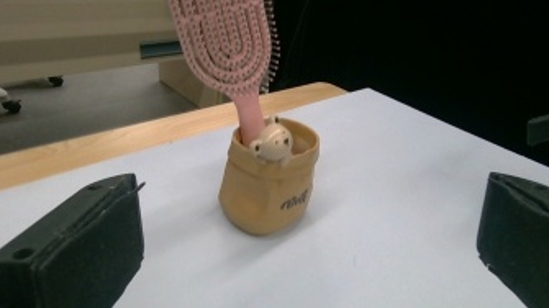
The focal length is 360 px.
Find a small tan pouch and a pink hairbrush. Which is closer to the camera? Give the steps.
Small tan pouch: pixel (266, 190), depth: about 28.4 cm
Pink hairbrush: pixel (220, 5), depth: about 25.7 cm
Compare the depths: 25.7 < 28.4
Answer: pink hairbrush
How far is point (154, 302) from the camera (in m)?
0.246
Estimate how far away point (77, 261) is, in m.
0.065
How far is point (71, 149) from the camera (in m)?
0.416
